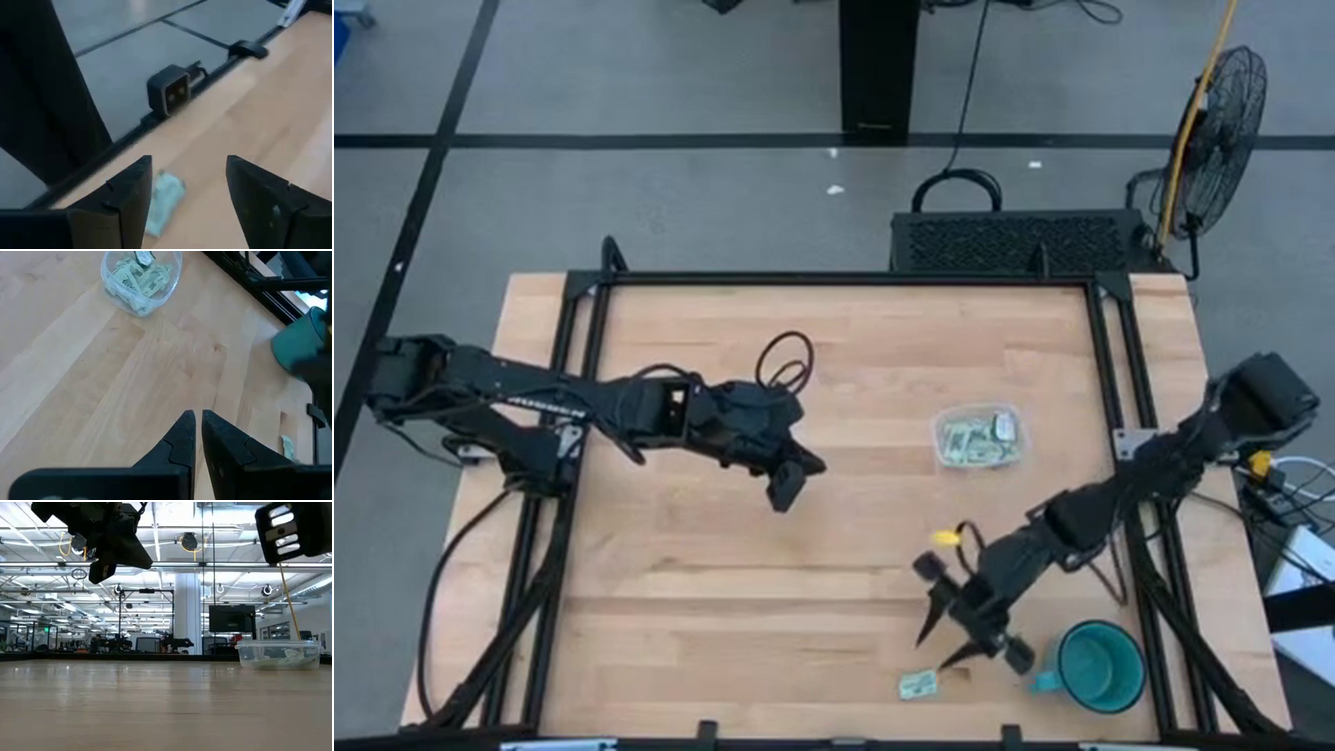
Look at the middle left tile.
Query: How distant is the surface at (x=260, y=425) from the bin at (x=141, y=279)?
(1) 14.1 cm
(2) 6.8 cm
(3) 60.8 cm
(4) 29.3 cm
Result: 4
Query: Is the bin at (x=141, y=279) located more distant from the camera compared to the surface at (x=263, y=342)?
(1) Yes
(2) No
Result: 2
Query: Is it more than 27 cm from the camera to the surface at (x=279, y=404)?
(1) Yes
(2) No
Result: 1
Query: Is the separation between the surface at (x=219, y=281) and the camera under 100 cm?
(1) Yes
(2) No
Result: 1
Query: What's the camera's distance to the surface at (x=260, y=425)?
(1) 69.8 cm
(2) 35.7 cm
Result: 2
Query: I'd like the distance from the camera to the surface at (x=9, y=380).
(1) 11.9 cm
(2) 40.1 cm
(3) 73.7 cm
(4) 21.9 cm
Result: 4
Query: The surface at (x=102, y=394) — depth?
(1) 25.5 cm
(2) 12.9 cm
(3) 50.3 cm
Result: 1
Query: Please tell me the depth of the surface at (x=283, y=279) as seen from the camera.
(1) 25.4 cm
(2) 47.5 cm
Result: 2
